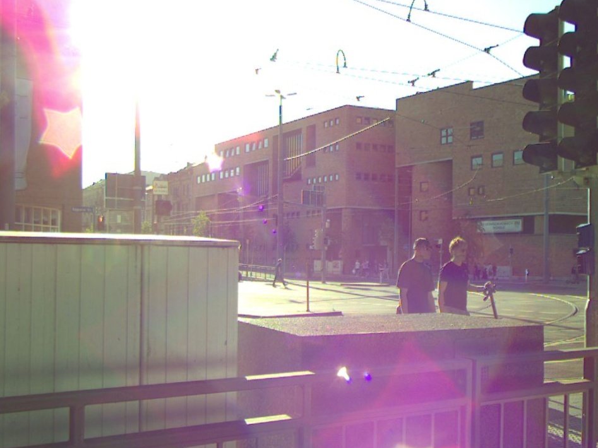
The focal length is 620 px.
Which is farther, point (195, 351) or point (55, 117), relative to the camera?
point (55, 117)

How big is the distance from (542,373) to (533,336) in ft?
14.2

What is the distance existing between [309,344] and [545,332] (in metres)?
5.43

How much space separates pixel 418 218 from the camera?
74741 millimetres

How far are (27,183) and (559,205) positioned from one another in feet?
172

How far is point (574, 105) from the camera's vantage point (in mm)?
4954

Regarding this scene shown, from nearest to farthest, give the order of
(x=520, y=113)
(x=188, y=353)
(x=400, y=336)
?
(x=520, y=113) < (x=400, y=336) < (x=188, y=353)

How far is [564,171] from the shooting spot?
532cm

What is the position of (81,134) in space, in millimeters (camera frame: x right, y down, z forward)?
(-9819, -3852, 27954)

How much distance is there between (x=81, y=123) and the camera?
2779cm

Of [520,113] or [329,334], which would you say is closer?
[520,113]

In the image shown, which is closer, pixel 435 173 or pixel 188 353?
pixel 188 353

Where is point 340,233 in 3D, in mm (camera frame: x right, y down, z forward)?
(5166, 1248, 77983)

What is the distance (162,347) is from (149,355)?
1.01 metres

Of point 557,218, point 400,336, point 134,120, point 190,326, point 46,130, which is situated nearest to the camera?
point 400,336

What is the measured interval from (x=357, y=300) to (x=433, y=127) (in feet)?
178

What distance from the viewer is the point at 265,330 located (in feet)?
42.1

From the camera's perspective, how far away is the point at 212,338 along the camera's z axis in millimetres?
11572

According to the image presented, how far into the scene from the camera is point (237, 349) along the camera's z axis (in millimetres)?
10439

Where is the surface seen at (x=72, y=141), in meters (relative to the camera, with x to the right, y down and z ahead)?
(-10.04, -3.47, 27.46)

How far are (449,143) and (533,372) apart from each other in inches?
2588

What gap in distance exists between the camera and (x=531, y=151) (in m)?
5.36

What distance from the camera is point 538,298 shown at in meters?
24.0
